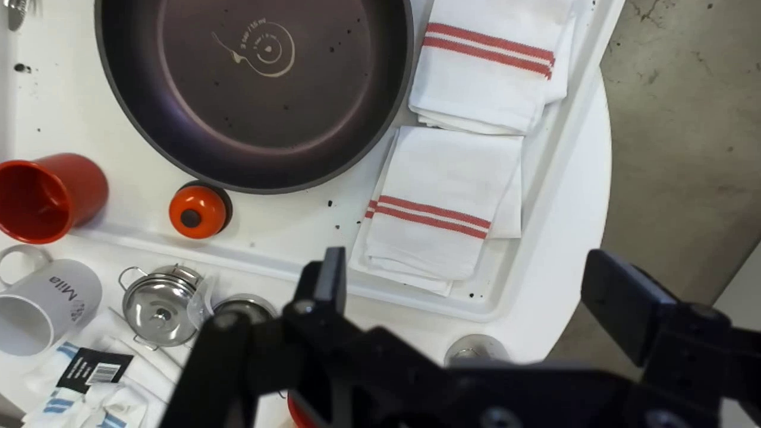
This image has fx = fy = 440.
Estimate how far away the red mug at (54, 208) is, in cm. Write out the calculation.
Real size ~ 9.7 cm
Opposite edges: (54, 154), (54, 241)
Size in the image = 241 - 154 = 87 px
Distance = focal length * real size / size in the image = 440 * 9.7 / 87 = 49.1 cm
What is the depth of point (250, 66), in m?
0.49
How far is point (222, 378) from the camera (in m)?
0.09
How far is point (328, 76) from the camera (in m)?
0.49
